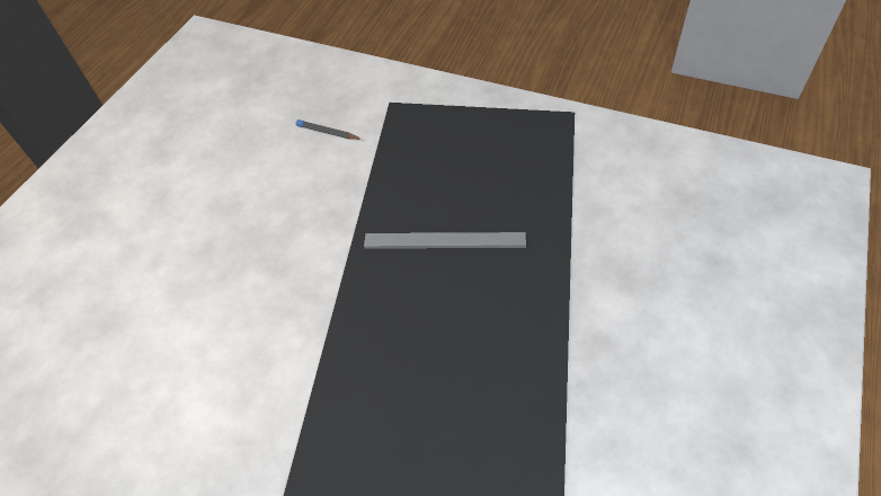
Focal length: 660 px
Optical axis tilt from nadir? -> ~36 deg.
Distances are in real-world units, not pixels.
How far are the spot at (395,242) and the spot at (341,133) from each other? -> ~0.208 m.
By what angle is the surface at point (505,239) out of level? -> ~2 deg.
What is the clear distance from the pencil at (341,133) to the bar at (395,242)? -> ~0.165 m.
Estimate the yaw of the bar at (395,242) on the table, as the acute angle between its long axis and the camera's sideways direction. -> ~2 deg.
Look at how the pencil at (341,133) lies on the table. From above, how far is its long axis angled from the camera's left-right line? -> ~22 deg.
